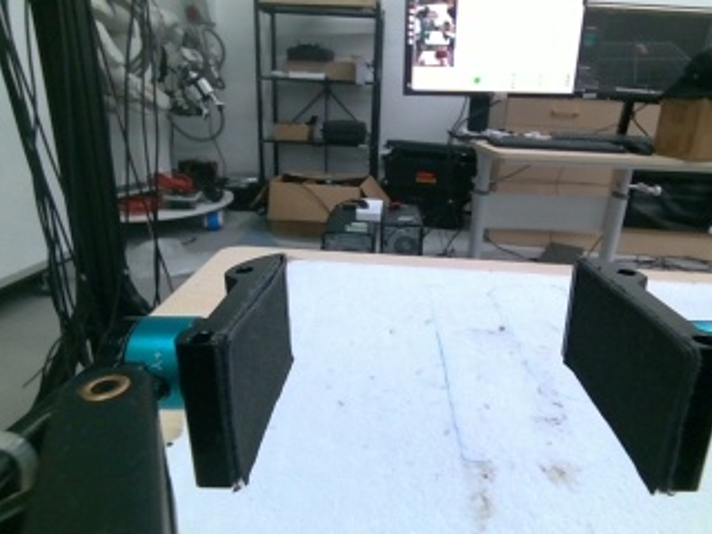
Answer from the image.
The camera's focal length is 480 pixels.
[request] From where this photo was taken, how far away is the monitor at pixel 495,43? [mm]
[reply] The depth is 1638 millimeters.
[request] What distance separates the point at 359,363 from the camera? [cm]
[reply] 31 centimeters.
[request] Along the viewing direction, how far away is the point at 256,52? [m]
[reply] It's about 2.93 meters away.
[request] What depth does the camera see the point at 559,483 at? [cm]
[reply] Looks like 21 centimeters.
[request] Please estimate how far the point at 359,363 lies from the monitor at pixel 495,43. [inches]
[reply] Around 65 inches, point to point.
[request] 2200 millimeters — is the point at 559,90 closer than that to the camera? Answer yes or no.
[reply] yes
